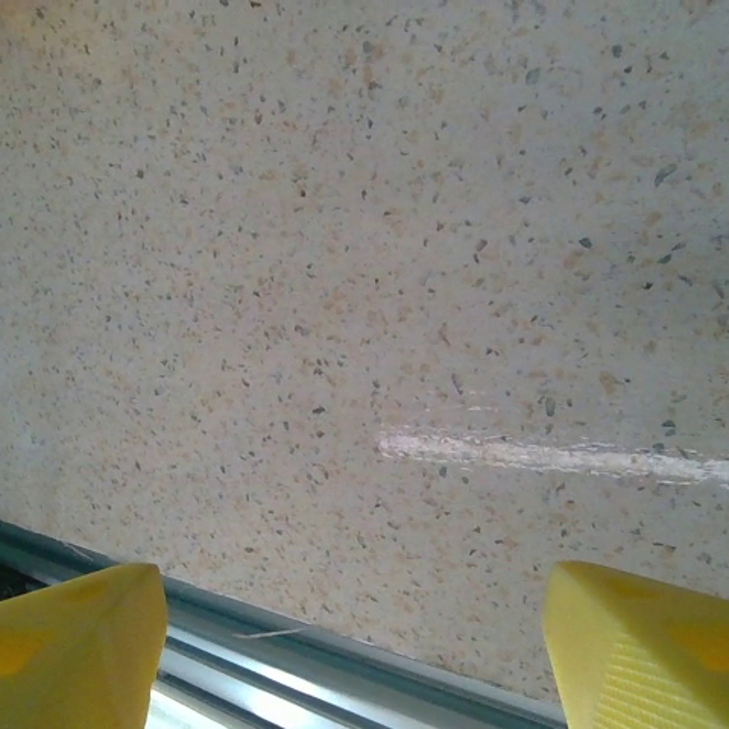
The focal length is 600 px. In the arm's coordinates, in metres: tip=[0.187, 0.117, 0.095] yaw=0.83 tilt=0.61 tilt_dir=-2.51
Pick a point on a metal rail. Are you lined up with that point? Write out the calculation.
Metal rail: pixel (299, 676)
Where the gripper would land if lowered vertically: (533, 408)
Error right in the picture ≈ -0.091 m
Error up in the picture ≈ -0.154 m
Picture right, in the arm's axes = (cos(yaw), sin(yaw)) = (cos(0.83), sin(0.83)) = (0.675, 0.738)
Picture up, in the arm's axes = (-sin(yaw), cos(yaw)) = (-0.738, 0.675)
Move = error right × picture right + error up × picture up = -0.091 × (0.675, 0.738) + (-0.154) × (-0.738, 0.675) = (0.052, -0.171) m
Goal = tip + move = (0.187, 0.117) + (0.052, -0.171) = (0.239, -0.054) m
Distance to move = √(0.052² + (-0.171)²) = 0.179 m
Lined up (within 0.02 m)? 0.179 ≥ 0.02, so no
